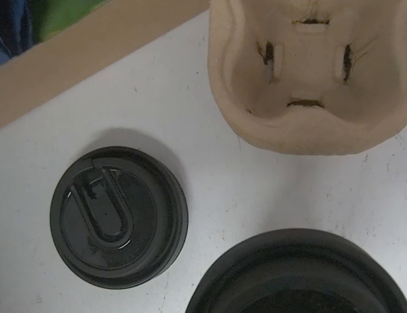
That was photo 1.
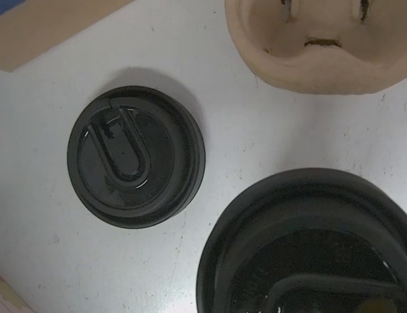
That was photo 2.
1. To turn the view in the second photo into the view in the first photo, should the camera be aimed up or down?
up
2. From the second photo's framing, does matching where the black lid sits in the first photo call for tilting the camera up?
yes
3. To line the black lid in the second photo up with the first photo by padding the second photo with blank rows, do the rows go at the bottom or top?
top
